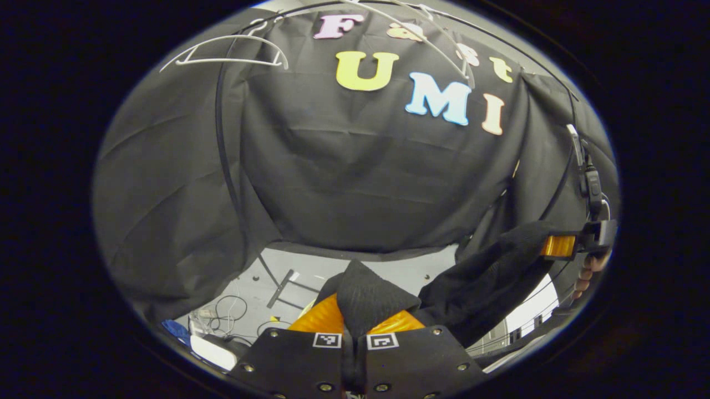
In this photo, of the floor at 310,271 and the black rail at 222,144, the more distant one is the floor.
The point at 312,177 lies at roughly thirty-six inches from the camera.
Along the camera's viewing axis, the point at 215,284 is twenty-eight inches out.
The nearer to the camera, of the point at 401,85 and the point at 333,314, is the point at 333,314.
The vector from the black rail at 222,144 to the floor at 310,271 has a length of thirty-four inches.
